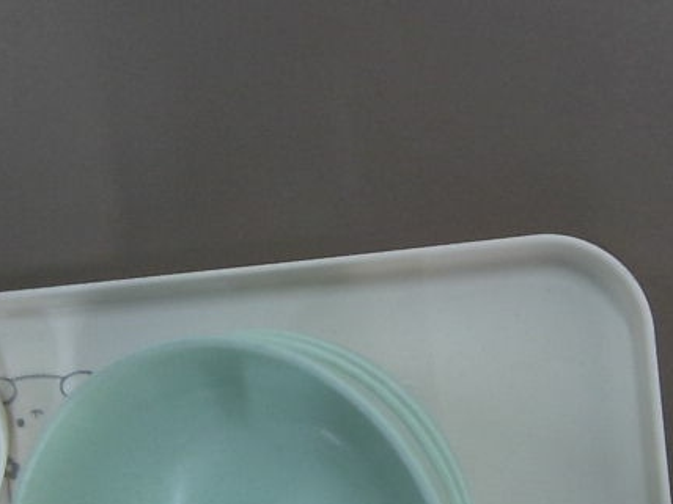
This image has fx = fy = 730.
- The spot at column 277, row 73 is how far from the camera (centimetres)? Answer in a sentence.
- The spot at column 277, row 73 is at a depth of 28.5 cm.
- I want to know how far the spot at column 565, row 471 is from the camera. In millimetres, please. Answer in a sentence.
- The estimated depth of the spot at column 565, row 471 from the camera is 246 mm.
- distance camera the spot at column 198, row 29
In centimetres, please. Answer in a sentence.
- The spot at column 198, row 29 sits 29.6 cm from the camera.
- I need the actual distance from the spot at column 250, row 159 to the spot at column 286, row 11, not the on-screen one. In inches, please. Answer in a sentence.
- distance from the spot at column 250, row 159 to the spot at column 286, row 11 is roughly 2.3 in
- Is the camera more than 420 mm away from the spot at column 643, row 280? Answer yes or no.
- No.
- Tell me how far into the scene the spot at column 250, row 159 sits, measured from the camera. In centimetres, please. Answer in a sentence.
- From where the picture was taken, the spot at column 250, row 159 is about 28.8 cm away.
